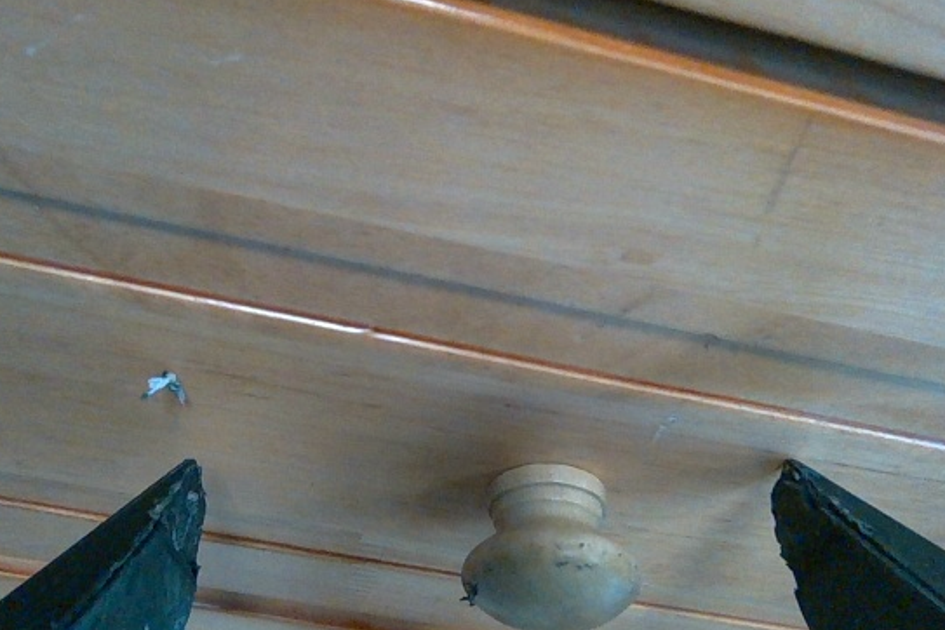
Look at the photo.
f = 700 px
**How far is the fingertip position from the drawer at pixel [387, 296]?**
0.033 metres in a straight line.

